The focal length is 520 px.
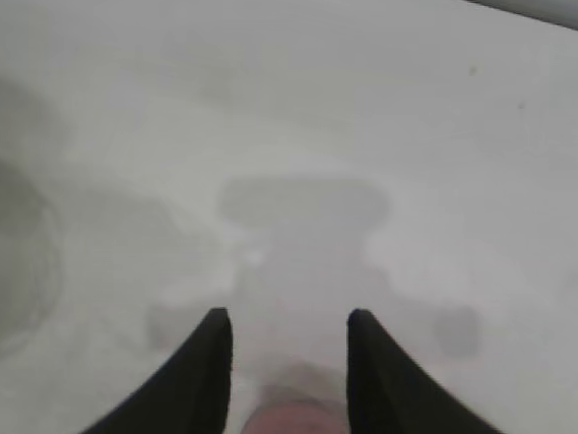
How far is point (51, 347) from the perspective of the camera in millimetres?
289

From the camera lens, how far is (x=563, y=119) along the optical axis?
29.1cm

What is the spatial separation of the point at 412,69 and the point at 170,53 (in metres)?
0.140

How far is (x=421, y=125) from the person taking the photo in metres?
0.293

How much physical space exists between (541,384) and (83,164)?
27.7 cm

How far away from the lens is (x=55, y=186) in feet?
0.977

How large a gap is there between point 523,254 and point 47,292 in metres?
0.262

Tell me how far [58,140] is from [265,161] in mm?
119

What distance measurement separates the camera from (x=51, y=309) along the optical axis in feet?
0.954

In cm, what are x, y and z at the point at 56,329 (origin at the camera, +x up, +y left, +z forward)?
(-6.2, 12.8, 29.0)

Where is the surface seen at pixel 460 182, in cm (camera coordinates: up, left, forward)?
(1.9, -9.5, 28.9)

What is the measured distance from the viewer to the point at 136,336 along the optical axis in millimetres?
287

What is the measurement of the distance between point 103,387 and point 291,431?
0.106m

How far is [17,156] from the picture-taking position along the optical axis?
0.301m

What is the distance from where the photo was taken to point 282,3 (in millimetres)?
304

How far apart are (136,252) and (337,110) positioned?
0.455 ft

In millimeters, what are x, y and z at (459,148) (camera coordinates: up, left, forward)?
(38, -95, 291)

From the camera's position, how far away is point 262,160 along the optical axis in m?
0.294
